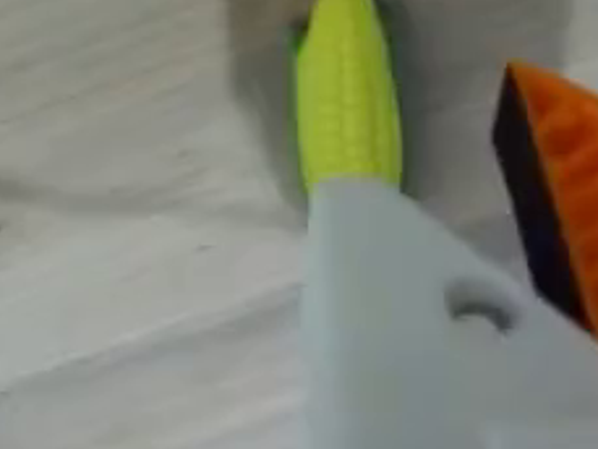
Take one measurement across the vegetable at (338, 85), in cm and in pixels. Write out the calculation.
Physical span ≈ 3.3 cm
Endpoints: (292, 89), (396, 82)
Apparent span = √((396 − 292)² + (89 − 82)²) = 104 px
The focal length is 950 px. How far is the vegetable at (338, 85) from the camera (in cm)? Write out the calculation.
Distance from the camera = focal length × physical span / apparent span = 950 × 3.3 / 104 = 30.1 cm
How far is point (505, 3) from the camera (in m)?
0.307
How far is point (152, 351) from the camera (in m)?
0.347
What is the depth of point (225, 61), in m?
0.313
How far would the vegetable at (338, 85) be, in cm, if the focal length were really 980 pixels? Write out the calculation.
Distance from the camera = focal length × physical span / apparent span = 980 × 3.3 / 104 = 31.1 cm
